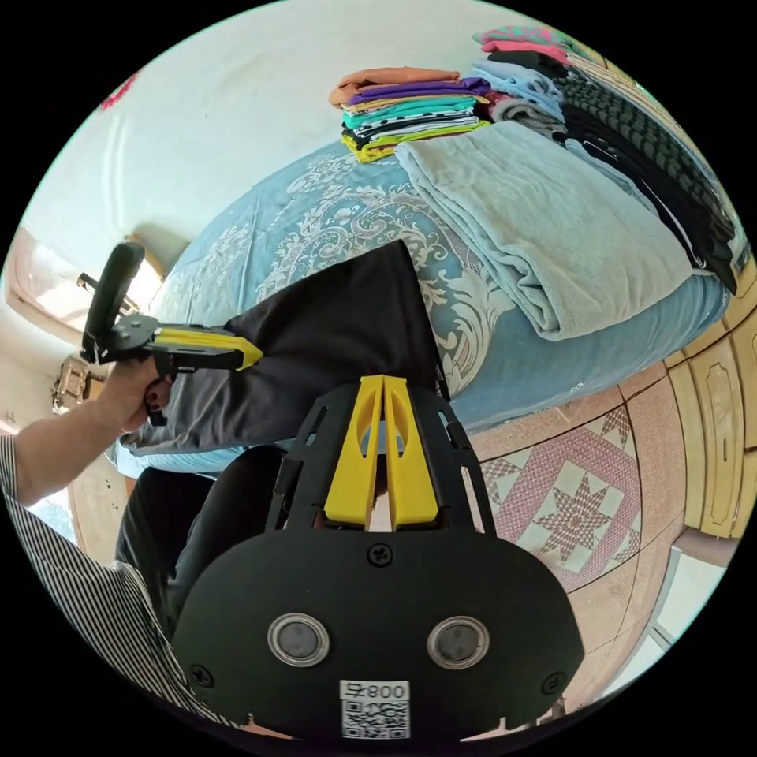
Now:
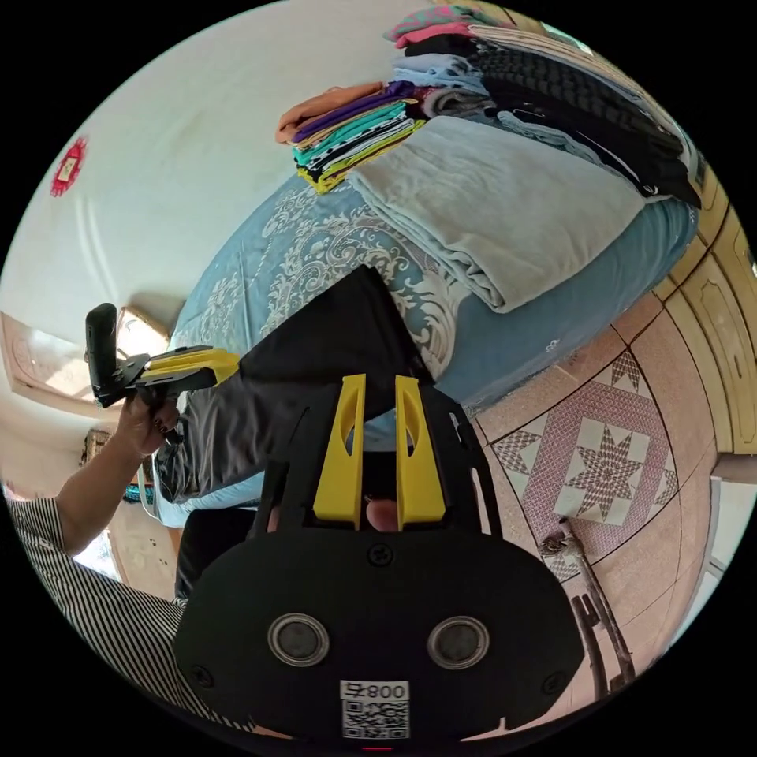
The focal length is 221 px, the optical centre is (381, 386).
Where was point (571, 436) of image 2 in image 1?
[550, 476]
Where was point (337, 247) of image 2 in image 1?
[366, 217]
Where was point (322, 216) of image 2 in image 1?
[356, 184]
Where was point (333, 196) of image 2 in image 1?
[373, 168]
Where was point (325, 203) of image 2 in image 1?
[363, 172]
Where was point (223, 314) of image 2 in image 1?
[222, 263]
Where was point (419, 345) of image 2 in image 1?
[441, 351]
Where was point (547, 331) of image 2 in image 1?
[579, 372]
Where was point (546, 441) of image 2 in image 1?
[525, 475]
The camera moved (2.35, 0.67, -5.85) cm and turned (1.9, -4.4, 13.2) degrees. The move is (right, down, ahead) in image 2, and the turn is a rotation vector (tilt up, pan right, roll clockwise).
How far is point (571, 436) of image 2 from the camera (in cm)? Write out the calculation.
Match in image 1: (550, 476)
Lens distortion: too large to triangulate
Depth by eye: about 67.9 cm
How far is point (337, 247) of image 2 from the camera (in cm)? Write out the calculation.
Match in image 1: (366, 217)
Lens distortion: too large to triangulate
Depth by eye: about 41.4 cm
